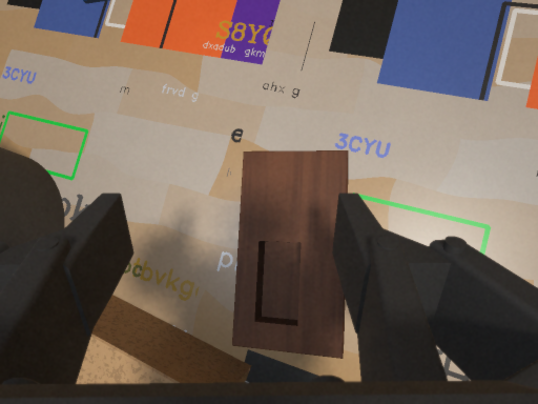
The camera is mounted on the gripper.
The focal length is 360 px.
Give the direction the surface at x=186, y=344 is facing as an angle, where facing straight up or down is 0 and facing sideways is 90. 90 deg.
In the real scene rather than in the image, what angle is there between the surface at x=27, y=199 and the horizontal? 86 deg.
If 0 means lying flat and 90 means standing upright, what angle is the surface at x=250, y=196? 0 deg.
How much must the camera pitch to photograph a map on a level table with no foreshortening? 14 deg.
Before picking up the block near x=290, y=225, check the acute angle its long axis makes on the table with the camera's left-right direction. 87 deg.
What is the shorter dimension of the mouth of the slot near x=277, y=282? 0.02 m.
